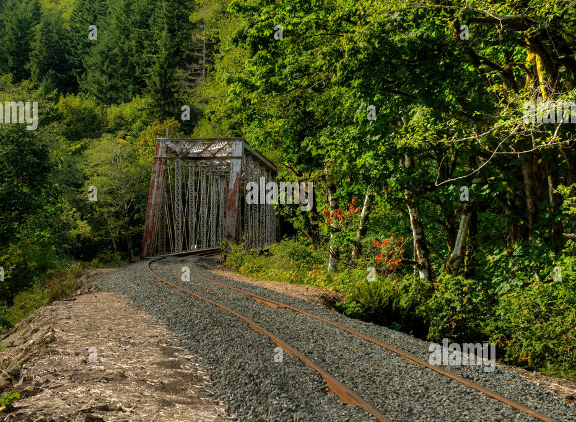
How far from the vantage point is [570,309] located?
27.2 feet

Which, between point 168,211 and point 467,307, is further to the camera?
point 168,211

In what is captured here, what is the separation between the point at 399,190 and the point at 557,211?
3217mm

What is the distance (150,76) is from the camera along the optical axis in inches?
1714

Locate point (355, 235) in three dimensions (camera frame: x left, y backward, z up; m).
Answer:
(-2.10, -15.74, -0.76)

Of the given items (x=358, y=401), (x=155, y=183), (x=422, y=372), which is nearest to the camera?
(x=358, y=401)

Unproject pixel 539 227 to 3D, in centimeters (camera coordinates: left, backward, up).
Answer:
(-524, -1056, -35)

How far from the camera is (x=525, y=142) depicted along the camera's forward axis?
10469 millimetres

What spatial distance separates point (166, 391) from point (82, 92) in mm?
51999

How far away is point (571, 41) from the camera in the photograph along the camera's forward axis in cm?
989

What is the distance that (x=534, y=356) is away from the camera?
9.09 metres

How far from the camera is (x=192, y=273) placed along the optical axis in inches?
674

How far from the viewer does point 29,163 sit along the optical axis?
18.2 m

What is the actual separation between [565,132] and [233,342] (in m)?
6.87

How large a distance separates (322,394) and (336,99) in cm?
1002

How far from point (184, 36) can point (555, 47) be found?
134 feet

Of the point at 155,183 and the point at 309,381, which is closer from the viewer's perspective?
the point at 309,381

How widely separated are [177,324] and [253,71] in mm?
7364

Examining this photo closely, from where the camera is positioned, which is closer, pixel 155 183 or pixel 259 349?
pixel 259 349

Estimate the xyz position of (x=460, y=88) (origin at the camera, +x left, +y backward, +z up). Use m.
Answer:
(-3.88, -11.43, 2.74)

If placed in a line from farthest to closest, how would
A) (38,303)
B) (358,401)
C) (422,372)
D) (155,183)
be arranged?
1. (155,183)
2. (38,303)
3. (422,372)
4. (358,401)

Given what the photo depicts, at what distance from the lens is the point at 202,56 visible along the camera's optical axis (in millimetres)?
46920

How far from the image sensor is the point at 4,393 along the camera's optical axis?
5943 mm
